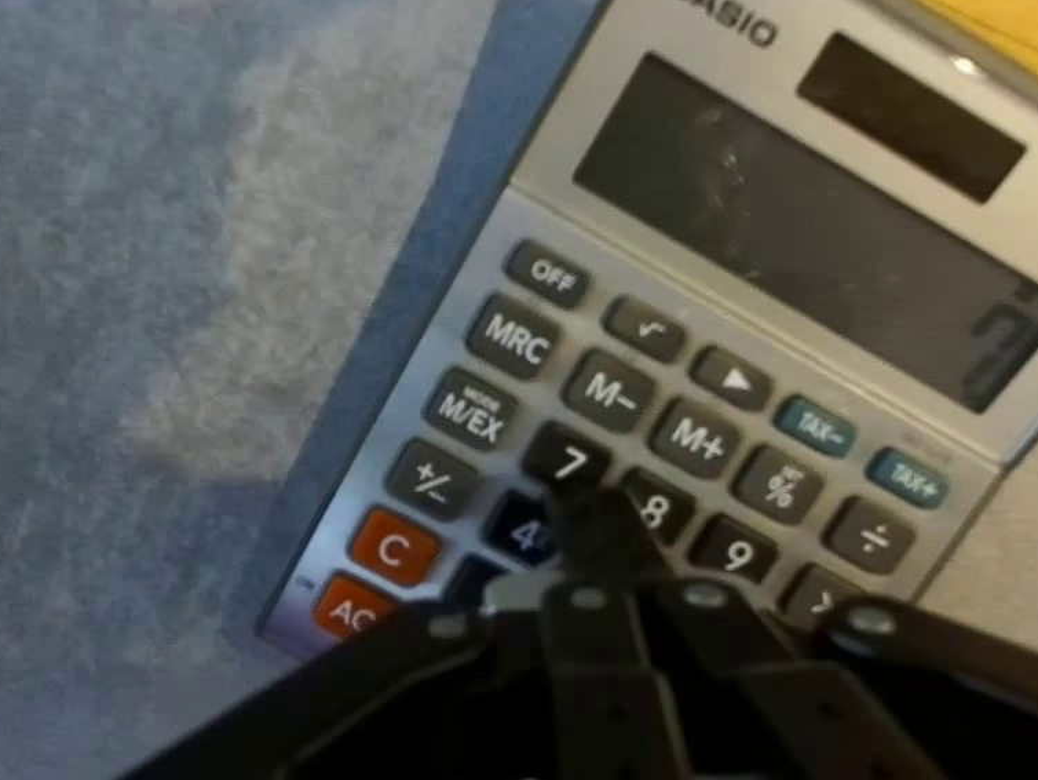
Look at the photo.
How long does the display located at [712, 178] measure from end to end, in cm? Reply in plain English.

Looks like 8.3 cm.

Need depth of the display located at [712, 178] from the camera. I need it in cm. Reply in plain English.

Approximately 16.6 cm.

